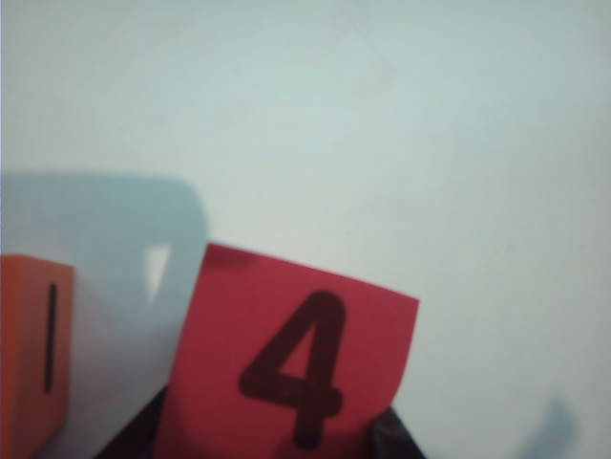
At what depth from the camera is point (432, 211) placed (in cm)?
19.2

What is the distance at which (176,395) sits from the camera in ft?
0.272

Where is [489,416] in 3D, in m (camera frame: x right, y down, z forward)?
(0.075, 0.079, 0.186)

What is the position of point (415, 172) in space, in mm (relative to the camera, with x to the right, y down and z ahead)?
(45, -26, 193)

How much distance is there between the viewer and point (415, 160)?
0.636 ft

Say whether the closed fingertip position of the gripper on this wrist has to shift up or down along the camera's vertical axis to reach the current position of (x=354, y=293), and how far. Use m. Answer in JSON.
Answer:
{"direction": "up", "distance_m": 0.024}

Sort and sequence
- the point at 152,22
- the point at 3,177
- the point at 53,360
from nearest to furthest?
the point at 53,360
the point at 3,177
the point at 152,22

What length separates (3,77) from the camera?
152mm

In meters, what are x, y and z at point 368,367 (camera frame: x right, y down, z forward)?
(0.012, 0.029, 0.091)

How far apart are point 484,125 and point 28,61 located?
0.625 feet

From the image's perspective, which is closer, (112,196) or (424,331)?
(112,196)

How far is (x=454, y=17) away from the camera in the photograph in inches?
8.30

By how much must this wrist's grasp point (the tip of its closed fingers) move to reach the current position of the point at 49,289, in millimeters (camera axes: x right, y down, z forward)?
(-64, -22, 26)

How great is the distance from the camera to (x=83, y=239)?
0.497 ft

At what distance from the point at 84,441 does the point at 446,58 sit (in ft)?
0.702

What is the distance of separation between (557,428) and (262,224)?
6.31 inches

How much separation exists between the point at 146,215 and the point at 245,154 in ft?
0.145

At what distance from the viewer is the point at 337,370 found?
0.293 feet

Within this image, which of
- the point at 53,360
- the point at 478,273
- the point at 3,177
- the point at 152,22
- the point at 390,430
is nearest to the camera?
the point at 390,430

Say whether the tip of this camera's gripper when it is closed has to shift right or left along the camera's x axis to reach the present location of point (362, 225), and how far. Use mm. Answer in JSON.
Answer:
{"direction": "right", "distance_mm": 30}

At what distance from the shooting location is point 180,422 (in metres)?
0.082

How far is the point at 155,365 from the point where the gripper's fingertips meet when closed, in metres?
0.074

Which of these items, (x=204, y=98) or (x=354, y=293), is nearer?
(x=354, y=293)

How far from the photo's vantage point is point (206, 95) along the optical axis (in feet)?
0.561

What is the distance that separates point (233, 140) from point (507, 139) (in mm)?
131

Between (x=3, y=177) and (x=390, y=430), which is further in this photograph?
(x=3, y=177)

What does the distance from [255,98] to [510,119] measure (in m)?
0.124
